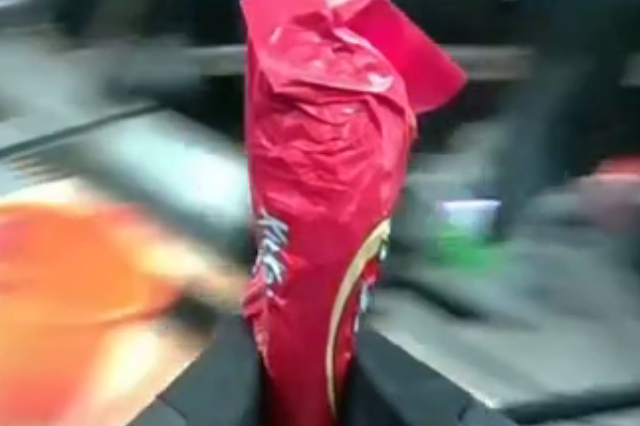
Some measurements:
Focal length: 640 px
The arm brings its fingertips to the wrapper @ 321,106 by translating the gripper 0 centimetres to the right, 4 centimetres up and 1 centimetre back.
